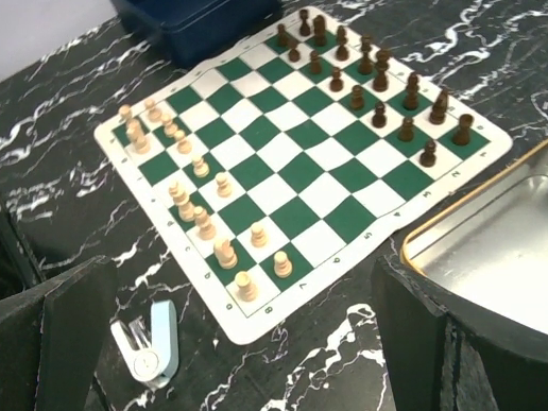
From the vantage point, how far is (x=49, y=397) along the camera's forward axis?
4.00 inches

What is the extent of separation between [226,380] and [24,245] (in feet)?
0.868

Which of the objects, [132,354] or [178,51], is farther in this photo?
[178,51]

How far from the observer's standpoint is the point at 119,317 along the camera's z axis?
16.22 inches

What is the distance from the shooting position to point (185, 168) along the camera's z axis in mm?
497

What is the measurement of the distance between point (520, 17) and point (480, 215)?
0.989 ft

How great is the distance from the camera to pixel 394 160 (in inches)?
18.16

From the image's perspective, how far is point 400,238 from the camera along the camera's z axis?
415 mm

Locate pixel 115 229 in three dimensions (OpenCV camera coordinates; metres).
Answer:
(-0.162, 0.025, 0.467)

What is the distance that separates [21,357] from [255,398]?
29.5cm

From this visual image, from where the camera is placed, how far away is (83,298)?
4.74 inches

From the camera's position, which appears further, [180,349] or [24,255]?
[24,255]

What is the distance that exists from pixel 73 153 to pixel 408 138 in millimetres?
378

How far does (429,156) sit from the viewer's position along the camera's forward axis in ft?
1.464

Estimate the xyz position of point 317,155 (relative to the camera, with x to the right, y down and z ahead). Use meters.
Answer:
(0.044, -0.052, 0.480)

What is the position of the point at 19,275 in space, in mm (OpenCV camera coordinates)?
(-254, 70, 451)

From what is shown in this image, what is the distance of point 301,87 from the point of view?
1.767 ft

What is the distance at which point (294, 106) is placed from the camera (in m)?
0.524

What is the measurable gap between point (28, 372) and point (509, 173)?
14.97 inches

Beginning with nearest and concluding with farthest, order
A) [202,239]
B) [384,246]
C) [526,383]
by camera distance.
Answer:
[526,383]
[384,246]
[202,239]

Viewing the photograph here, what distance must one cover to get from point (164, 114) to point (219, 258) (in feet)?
0.637

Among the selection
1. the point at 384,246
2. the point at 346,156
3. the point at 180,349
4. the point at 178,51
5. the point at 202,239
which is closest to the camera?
the point at 180,349
